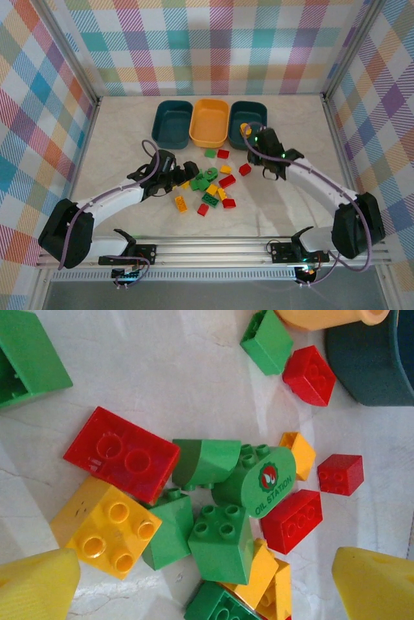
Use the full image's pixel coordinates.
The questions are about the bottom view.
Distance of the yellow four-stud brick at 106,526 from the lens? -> Approximately 4.2 inches.
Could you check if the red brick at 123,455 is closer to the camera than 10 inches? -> Yes.
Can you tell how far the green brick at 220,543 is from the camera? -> Approximately 5.7 inches.
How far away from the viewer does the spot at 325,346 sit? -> Approximately 10.5 inches.
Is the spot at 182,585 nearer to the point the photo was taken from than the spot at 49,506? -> No.
